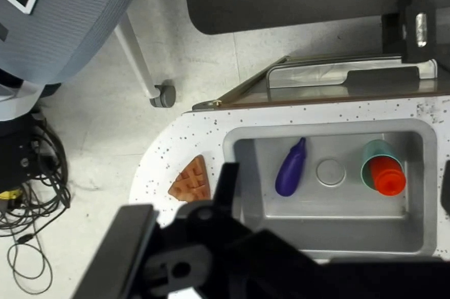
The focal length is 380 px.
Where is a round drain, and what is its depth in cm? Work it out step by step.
Position in the image: (331, 172)
Edges: (320, 162), (339, 182)
Size in pixels = √((339 − 320)² + (182 − 162)²) = 28 px
Physical size ≈ 3.9 cm
Distance from the camera = focal length × physical size ÷ size in pixels = 380 × 3.9 ÷ 28 = 52.9 cm
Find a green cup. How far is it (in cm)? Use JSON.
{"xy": [376, 148], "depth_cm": 47.0}
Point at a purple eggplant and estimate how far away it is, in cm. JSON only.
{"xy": [291, 169], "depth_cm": 52.6}
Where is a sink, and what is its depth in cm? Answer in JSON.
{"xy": [331, 129], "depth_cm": 44.0}
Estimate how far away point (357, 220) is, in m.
0.541
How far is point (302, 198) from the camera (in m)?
0.556
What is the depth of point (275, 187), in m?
0.541
